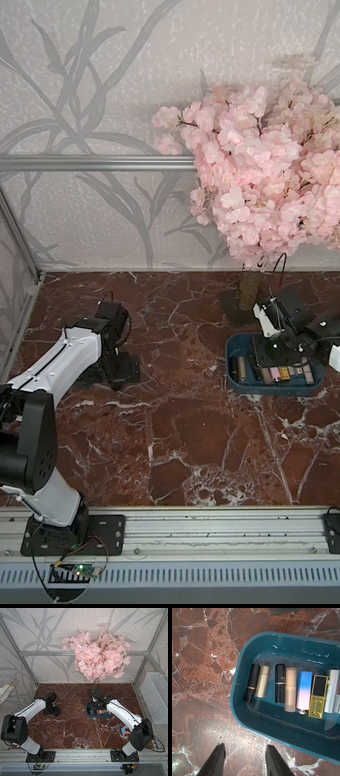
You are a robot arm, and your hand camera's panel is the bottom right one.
Q: Before grasping the shallow teal plastic storage box at 237,692, does the gripper need to go left?
A: yes
Q: Measured only along the gripper's pointing direction, how far away from the fingertips is the shallow teal plastic storage box at 237,692?
A: 12.7 cm
